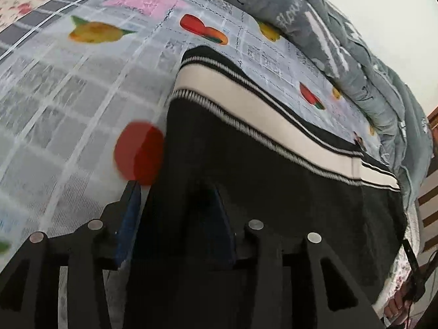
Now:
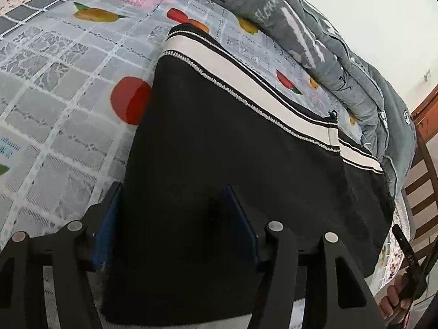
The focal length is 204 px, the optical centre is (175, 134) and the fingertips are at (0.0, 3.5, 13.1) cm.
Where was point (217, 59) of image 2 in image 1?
[239, 94]
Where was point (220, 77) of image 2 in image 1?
[242, 118]
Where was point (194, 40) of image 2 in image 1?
[212, 70]
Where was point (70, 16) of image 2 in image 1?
[65, 39]
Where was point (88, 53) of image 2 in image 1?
[86, 90]
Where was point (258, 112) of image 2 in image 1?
[282, 153]
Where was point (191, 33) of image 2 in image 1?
[209, 60]
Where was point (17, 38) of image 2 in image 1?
[6, 74]
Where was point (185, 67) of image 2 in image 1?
[203, 111]
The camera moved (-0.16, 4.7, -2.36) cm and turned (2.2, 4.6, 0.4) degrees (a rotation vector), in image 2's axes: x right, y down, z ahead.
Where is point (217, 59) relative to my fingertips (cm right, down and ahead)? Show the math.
In image 1: (239, 94)
Lens distortion: too large to triangulate
Estimated depth ≈ 19.0 cm
Right of the camera ≈ 4.2 cm
Down from the camera ≈ -7.4 cm
Offset = (right, down, depth) - fingertips = (4.2, -7.4, 19.0) - (0.0, 3.5, 13.1) = (4.2, -10.9, 5.9) cm
If I closed now, would that point be between the fingertips? no
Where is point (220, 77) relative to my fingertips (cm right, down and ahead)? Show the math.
In image 1: (242, 118)
Lens distortion: small
Corrected for the turn = (242, 118) rotated by (-2.2, -4.6, -0.4) degrees = (224, 126)
Shift in y = 126 - 77 = 49 px
Pixels from centre = 126 - 134 = -8 px
Depth = (focal length * move down - pixels from centre * move ahead) / shift = (204 * 4.7 - (-8) * (-2.36)) / 49 = (958.8 - 18.88) / 49 = 939.92 / 49 = 19.2 cm
Right of the camera ≈ 4.5 cm
Down from the camera ≈ -5.6 cm
Offset = (right, down, depth) - fingertips = (4.5, -5.6, 19.2) - (0.0, 3.5, 13.1) = (4.5, -9.1, 6.1) cm
If I closed now, would that point be between the fingertips? no
